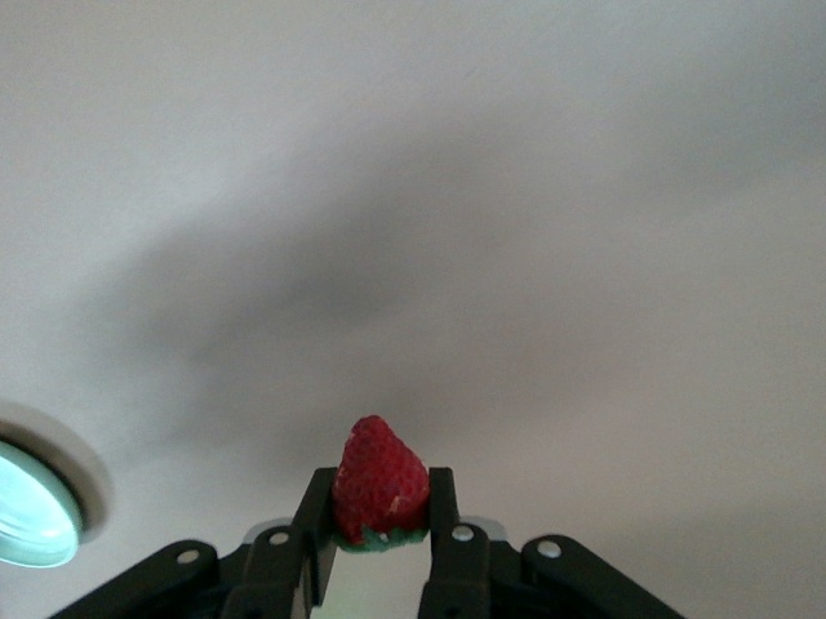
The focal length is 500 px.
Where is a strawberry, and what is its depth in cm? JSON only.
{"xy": [380, 480], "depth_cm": 13.7}
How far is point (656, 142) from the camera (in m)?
0.28
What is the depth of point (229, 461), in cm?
46.8
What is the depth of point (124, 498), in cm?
52.3
